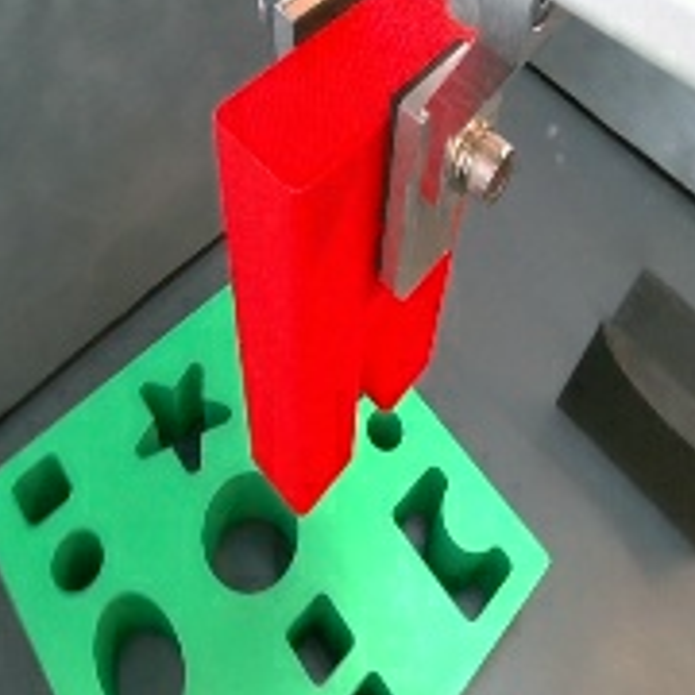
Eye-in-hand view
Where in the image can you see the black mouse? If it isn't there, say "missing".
missing
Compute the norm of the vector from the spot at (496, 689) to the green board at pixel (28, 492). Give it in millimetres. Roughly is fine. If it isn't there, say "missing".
281
